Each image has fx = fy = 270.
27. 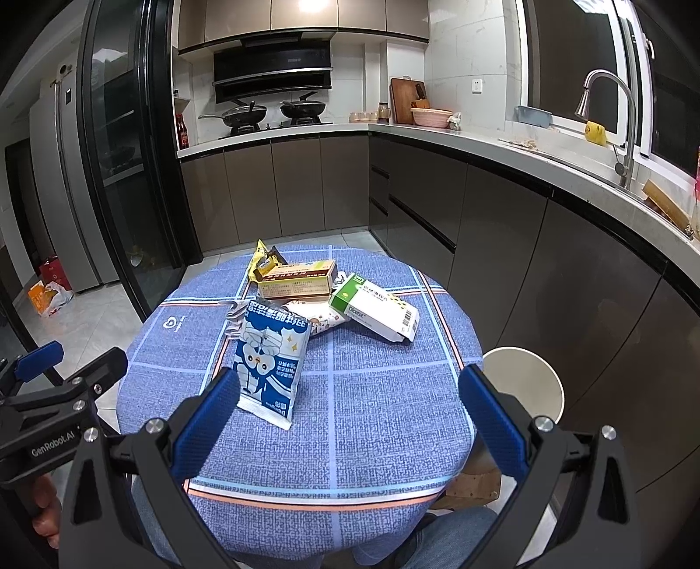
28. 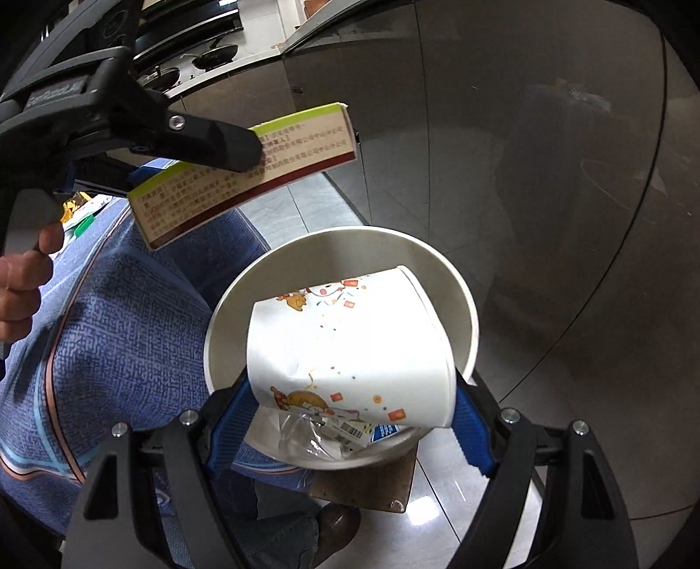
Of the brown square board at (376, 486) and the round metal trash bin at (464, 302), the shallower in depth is the round metal trash bin.
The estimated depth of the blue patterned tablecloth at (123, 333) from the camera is 0.114 m.
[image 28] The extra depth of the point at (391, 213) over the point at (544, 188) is 0.484 m.
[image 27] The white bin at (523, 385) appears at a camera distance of 0.470 m.
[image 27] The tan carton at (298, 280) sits 0.375 m from the camera.
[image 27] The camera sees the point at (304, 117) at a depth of 1.639 m.
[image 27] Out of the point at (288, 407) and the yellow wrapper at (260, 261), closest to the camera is the point at (288, 407).
